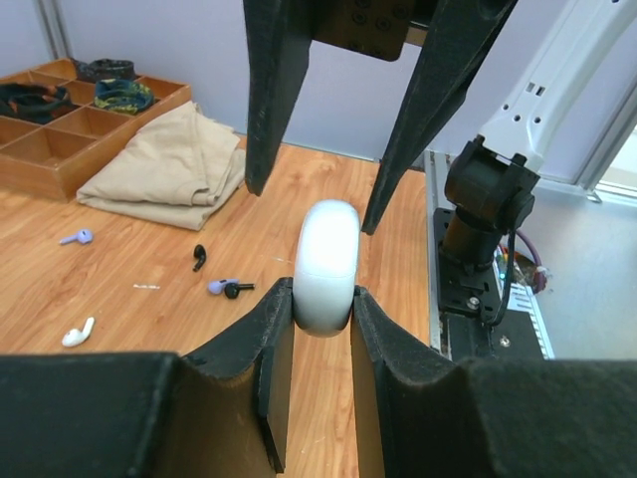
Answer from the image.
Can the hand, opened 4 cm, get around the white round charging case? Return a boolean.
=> True
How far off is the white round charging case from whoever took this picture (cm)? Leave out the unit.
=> 12.1
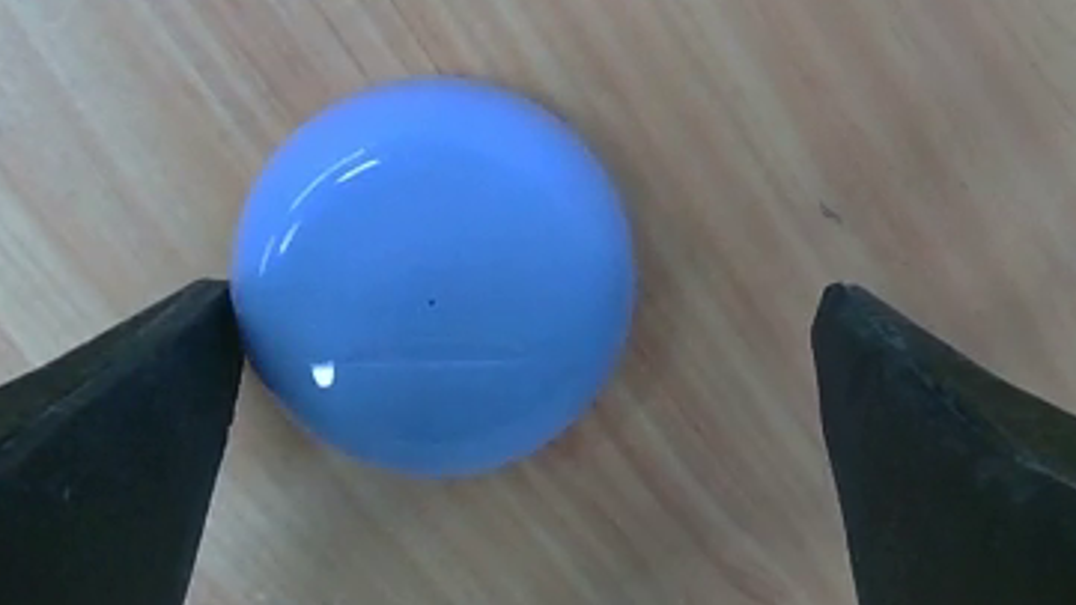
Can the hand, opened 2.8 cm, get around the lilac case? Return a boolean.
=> False
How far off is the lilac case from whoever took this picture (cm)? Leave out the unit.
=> 13.5
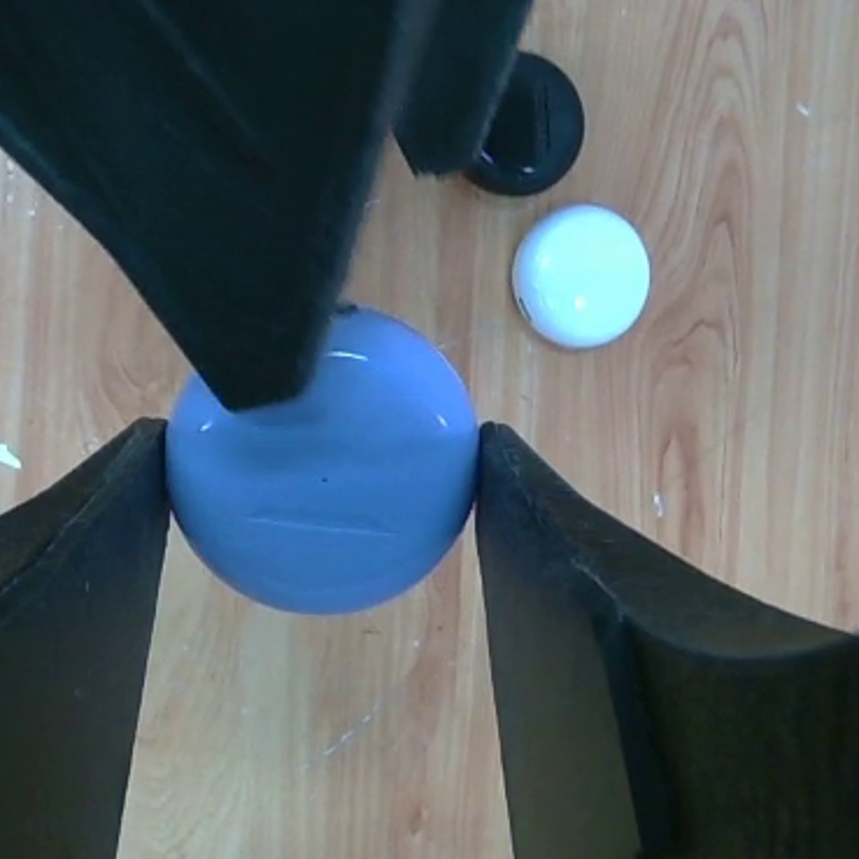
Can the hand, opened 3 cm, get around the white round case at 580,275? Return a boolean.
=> False
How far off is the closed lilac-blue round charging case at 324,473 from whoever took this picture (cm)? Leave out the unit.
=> 13.1
